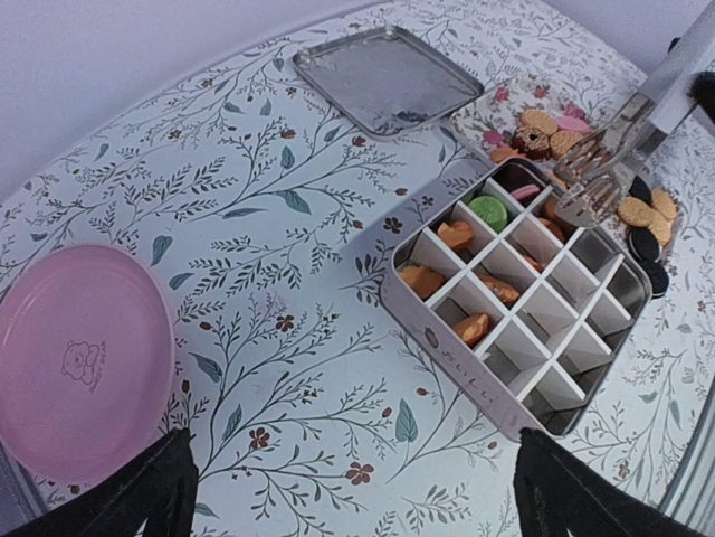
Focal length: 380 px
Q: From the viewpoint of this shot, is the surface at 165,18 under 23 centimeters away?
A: No
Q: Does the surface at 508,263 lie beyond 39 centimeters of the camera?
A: No
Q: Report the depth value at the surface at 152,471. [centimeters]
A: 7.0 centimeters
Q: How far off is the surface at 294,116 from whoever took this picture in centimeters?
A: 39.0 centimeters
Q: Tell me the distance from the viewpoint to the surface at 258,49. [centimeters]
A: 44.8 centimeters
